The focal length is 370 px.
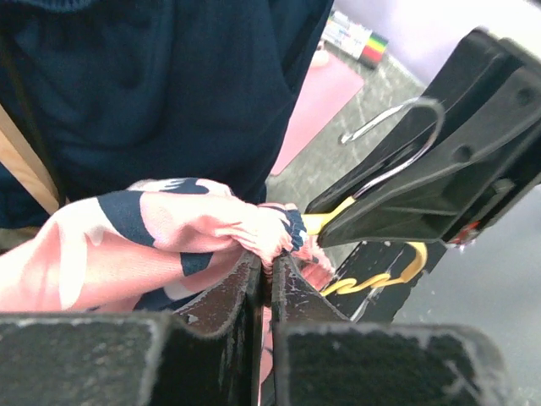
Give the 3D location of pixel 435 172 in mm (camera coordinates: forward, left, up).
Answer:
(169, -78, 14)

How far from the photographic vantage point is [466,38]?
0.172 meters

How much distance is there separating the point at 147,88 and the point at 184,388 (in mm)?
287

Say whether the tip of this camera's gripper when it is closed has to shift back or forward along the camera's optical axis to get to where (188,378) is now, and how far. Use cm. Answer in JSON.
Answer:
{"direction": "back", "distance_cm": 10.5}

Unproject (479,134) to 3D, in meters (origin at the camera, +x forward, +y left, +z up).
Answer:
(0.161, -0.096, 0.031)

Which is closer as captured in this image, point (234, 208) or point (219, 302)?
point (219, 302)

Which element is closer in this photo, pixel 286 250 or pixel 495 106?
pixel 286 250

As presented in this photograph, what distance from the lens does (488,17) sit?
0.661 m

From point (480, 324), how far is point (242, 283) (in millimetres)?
635

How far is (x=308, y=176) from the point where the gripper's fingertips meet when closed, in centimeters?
48.5

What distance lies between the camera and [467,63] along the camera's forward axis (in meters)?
0.170

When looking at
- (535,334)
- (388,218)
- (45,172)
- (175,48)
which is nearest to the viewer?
(388,218)

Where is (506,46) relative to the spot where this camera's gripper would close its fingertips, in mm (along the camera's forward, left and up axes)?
(14, -109, 91)

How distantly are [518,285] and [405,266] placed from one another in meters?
0.234

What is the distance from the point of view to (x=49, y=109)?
0.293 meters

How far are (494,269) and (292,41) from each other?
59.0 centimetres

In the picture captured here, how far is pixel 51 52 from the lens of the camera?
9.95 inches

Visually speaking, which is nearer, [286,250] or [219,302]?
[219,302]

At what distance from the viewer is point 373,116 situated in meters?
0.713

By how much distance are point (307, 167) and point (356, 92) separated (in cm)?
21.3

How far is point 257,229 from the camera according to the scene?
12.6 cm

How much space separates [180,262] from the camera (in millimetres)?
142

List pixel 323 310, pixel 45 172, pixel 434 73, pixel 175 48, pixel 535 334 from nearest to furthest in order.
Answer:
pixel 323 310 → pixel 175 48 → pixel 45 172 → pixel 535 334 → pixel 434 73

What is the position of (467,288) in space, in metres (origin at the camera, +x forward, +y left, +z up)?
(0.609, -0.341, -0.146)

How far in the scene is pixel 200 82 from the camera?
29.2cm

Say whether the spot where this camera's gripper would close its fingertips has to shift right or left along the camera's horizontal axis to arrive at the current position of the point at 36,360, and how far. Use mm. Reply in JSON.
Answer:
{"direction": "left", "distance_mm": 21}

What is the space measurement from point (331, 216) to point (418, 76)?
2.552 feet
